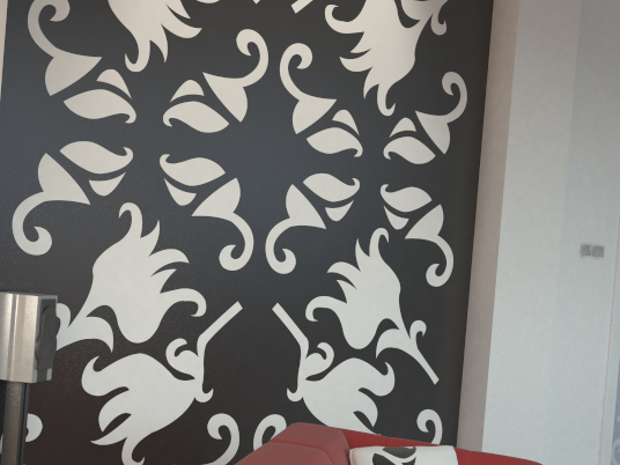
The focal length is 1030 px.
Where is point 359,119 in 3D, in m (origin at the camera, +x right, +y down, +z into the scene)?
(0.23, -0.52, 4.81)

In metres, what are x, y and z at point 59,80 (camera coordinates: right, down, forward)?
(-0.99, -0.60, 4.13)

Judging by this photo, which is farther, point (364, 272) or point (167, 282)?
point (364, 272)

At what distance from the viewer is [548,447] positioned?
543 cm

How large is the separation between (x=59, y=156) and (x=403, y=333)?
72.7 inches

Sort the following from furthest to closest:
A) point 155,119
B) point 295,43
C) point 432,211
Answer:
1. point 432,211
2. point 295,43
3. point 155,119

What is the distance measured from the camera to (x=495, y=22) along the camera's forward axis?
16.9ft

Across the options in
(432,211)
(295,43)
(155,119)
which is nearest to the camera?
(155,119)

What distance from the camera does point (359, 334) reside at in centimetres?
483

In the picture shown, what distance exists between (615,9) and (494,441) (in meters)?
2.44

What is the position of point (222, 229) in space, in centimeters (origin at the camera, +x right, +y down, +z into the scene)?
(-38, -1, 448)

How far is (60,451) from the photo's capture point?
13.6 feet

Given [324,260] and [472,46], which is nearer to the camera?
[324,260]

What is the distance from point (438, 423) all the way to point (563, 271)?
1106 millimetres

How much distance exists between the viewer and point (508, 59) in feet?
16.6

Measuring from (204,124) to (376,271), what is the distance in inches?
43.2

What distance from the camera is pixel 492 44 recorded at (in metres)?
5.17

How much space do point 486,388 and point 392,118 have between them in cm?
138

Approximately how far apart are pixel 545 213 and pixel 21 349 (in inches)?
104

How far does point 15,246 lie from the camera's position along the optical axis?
4.05 m

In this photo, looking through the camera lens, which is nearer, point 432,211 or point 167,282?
point 167,282

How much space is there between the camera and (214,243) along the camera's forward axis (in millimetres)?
4465

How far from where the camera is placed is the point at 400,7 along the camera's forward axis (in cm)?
491
